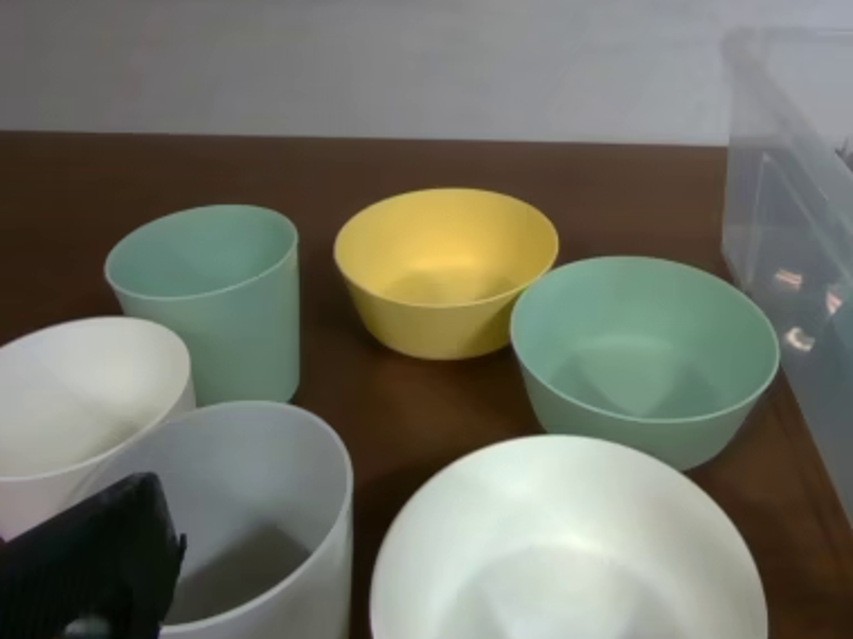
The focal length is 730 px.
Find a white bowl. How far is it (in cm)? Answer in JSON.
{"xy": [561, 552], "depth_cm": 27.4}
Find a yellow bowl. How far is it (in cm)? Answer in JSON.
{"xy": [446, 248], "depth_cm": 44.7}
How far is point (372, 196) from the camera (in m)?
0.54
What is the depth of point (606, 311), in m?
0.38
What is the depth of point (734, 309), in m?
0.36
